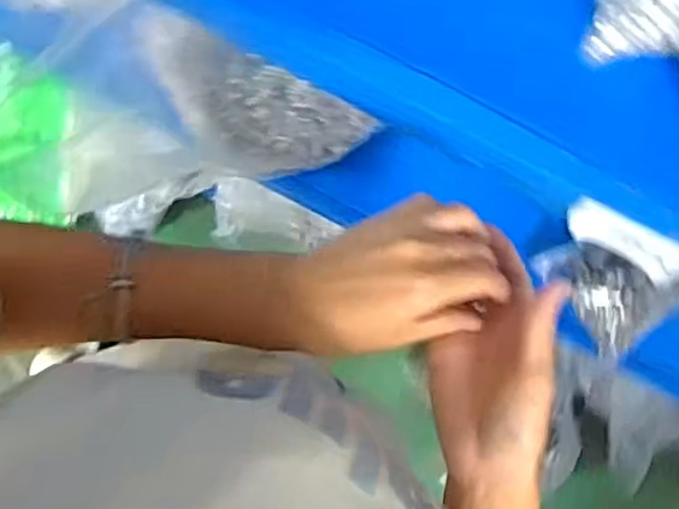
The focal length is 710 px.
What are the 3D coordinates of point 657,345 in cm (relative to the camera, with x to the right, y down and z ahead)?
(46.5, 13.4, 99.8)

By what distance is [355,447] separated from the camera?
304 millimetres

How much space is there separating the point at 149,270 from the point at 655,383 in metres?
0.876

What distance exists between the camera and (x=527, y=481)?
1.222 feet

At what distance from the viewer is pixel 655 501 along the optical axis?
4.466 feet

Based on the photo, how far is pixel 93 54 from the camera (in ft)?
4.031

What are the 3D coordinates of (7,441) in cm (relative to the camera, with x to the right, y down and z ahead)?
(-10.1, 5.8, 23.3)

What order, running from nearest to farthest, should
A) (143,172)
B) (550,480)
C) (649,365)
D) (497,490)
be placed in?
(497,490) < (649,365) < (550,480) < (143,172)

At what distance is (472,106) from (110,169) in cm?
78.6

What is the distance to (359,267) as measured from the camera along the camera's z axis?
36.1 cm

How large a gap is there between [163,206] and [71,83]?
0.268m

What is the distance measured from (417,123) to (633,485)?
2.094 feet

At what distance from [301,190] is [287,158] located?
1.67 inches

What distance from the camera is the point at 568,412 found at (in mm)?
1124

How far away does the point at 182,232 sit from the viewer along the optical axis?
1434 millimetres

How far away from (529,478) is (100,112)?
3.620 feet

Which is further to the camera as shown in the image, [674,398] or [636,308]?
[674,398]

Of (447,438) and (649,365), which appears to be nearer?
(447,438)

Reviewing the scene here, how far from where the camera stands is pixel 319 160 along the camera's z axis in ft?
2.721

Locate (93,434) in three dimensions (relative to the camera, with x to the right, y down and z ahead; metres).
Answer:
(-0.082, 0.061, 0.250)

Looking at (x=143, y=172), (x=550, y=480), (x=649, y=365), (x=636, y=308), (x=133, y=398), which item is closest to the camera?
(x=133, y=398)

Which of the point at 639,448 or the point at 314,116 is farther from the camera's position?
the point at 639,448

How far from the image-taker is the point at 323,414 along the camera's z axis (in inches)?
11.99
